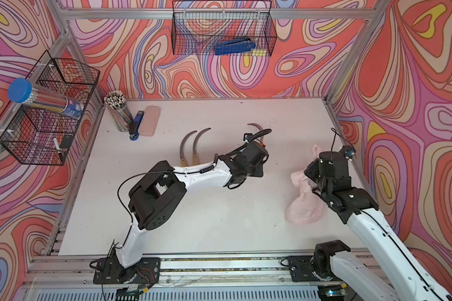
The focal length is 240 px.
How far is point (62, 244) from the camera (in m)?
0.809
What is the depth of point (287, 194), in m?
0.903
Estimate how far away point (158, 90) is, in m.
1.224
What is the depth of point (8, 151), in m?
0.645
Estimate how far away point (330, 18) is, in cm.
95.7
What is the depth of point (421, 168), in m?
0.735
